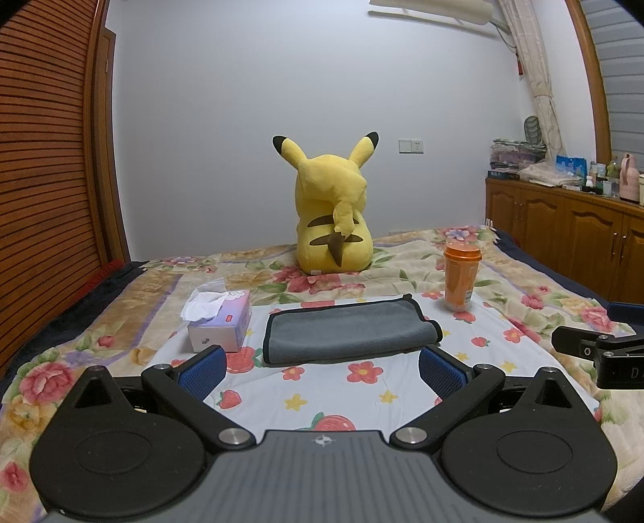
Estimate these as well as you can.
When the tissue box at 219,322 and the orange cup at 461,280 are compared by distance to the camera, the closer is the tissue box.
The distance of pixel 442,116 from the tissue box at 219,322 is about 193.2 cm.
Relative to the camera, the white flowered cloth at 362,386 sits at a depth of 40.3 cm.
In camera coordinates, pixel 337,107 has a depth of 162.4 cm.
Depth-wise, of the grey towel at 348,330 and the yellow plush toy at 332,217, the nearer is the grey towel.
